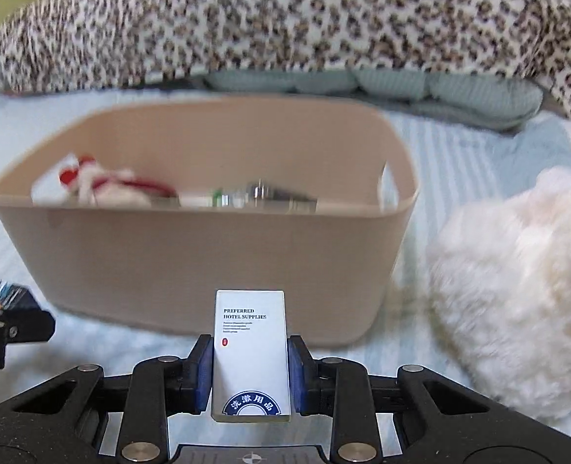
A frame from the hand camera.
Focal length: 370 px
depth check: the spot at pixel 553,180 beyond the spot at pixel 105,129? (yes/no)
No

From the camera, how far is the spot at pixel 108,385? Roughly is fine. Answer in a sentence.
The z-distance from the camera to the spot at pixel 108,385 is 8cm.

Figure out the depth difference between the spot at pixel 545,107 and the closer spot at pixel 105,229
Roughly is fine. Answer in a sentence.
The range offset of the spot at pixel 545,107 beyond the spot at pixel 105,229 is 41cm.

what is distance between the spot at pixel 108,385 and the spot at pixel 545,107
Roughly is fine. Answer in a sentence.
A string stretched from the spot at pixel 108,385 to the spot at pixel 545,107 would measure 84cm.

Find the depth of the spot at pixel 375,63. Roughly is fine. Answer in a sentence.
In camera coordinates, the spot at pixel 375,63 has a depth of 58cm.

How far does the spot at pixel 105,129 sit from the spot at pixel 105,229? Roughly is fine. Answer in a sentence.
Going straight from the spot at pixel 105,229 to the spot at pixel 105,129 covers 21cm.

I'd like the distance from the camera to the spot at pixel 426,334. Roughly is fine. Answer in a sentence.
The spot at pixel 426,334 appears at a camera distance of 25cm.

How far do you reckon the spot at pixel 553,180 is from the spot at pixel 375,63? Roughly is fine. Answer in a sentence.
In the real scene, the spot at pixel 553,180 and the spot at pixel 375,63 are separated by 43cm, point to point.

